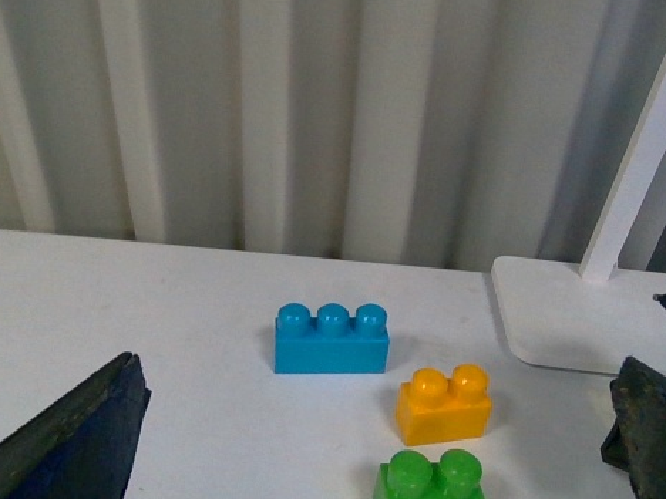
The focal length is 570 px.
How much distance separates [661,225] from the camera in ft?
2.108

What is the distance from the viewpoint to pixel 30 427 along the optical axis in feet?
0.249

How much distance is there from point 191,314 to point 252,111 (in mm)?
232

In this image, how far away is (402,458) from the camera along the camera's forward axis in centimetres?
35.9

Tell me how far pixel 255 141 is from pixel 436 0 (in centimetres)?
23.8

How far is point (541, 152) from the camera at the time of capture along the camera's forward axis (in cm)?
63.2

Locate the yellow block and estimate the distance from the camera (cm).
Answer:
(441, 404), 41.8 cm

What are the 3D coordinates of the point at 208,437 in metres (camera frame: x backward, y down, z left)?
(-0.432, 0.145, 0.096)

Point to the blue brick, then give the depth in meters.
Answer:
[330,337], 0.475 meters

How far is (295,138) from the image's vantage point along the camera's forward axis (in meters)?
0.636

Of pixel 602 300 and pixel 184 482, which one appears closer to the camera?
pixel 184 482

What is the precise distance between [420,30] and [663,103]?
0.757ft

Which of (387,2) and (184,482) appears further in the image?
(387,2)

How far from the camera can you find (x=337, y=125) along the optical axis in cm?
66.4

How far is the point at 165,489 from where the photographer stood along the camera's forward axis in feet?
1.273

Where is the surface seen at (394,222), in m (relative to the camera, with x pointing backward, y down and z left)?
(-0.683, -0.032, -0.073)

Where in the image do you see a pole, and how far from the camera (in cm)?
(663,104), 50.6 cm

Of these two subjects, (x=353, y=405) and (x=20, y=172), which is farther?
(x=20, y=172)

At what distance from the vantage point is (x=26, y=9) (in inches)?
23.06

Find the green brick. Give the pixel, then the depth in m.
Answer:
(430, 494), 0.355 m

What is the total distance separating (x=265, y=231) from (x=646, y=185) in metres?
0.415
